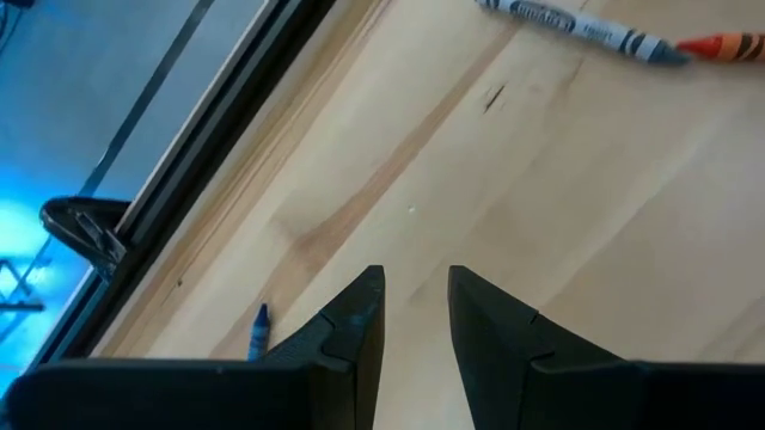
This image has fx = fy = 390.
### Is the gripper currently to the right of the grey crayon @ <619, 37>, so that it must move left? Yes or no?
no

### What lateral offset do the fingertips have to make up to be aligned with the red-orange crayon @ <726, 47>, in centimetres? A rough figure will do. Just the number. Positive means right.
11

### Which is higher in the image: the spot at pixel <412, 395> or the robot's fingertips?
the robot's fingertips

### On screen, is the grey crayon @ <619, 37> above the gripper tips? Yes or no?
yes

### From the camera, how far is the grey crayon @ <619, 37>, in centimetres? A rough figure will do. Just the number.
15

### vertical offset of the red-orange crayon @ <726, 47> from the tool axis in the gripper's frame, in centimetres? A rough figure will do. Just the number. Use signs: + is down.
-7

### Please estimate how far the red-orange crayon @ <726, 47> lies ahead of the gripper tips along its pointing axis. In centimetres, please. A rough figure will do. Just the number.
6

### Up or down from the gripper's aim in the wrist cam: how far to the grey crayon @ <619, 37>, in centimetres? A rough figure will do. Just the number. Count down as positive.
-7

